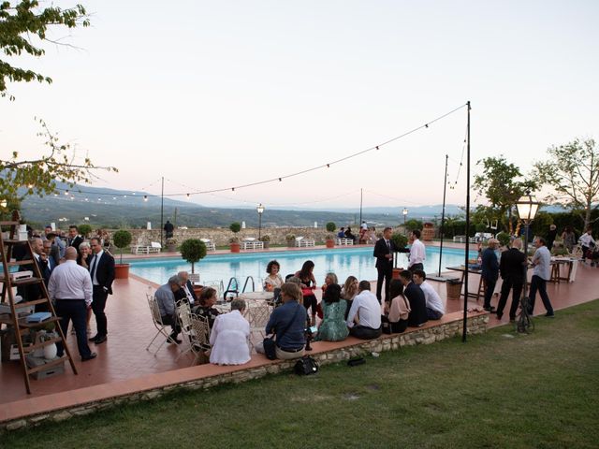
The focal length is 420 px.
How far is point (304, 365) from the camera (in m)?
4.805
